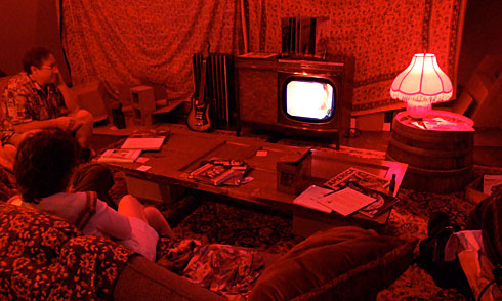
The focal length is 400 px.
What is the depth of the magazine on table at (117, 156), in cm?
244.5
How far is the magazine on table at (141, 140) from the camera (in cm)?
267.4
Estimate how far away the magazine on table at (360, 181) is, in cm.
204.7
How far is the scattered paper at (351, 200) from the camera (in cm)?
185.8
